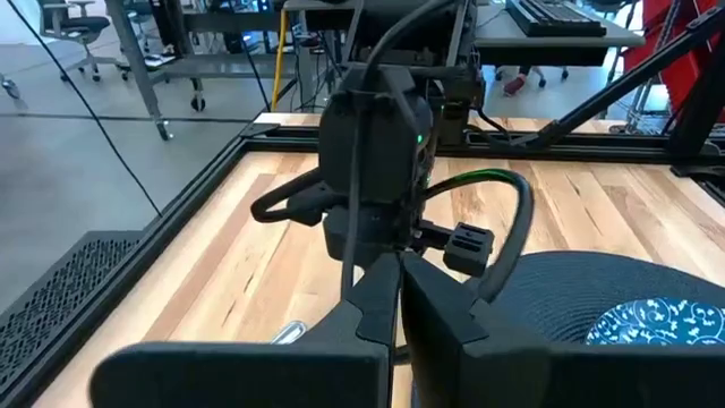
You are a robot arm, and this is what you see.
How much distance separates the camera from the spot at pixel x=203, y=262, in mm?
The camera is 439 mm from the spot at pixel x=203, y=262.
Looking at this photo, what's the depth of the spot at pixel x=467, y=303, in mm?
72 mm.
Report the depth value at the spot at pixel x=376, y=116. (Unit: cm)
20.3 cm, roughly.
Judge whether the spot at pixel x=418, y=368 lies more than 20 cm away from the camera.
No
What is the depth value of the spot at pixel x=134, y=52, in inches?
The spot at pixel x=134, y=52 sits about 97.9 in away.
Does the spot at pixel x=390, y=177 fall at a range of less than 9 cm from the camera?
No
